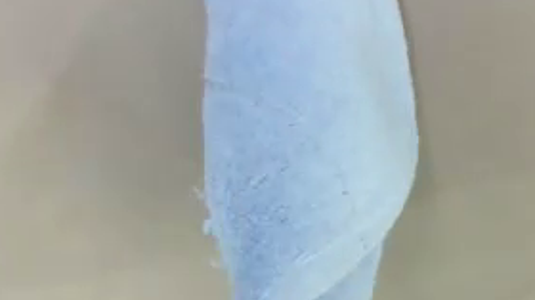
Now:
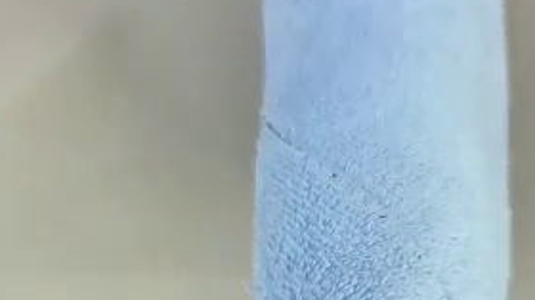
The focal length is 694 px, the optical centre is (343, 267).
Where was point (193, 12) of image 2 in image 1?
[125, 63]
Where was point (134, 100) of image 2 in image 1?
[85, 144]
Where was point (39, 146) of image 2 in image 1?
[8, 195]
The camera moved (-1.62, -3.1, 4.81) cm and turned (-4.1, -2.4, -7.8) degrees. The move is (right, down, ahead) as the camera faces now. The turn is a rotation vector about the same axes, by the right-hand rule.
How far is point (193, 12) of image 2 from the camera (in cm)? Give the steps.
Same point in image 1: (125, 63)
Lens distortion: too large to triangulate
Estimated depth: about 27.4 cm
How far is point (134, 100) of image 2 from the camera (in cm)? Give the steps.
Same point in image 1: (85, 144)
Lens distortion: too large to triangulate
Estimated depth: about 29.4 cm
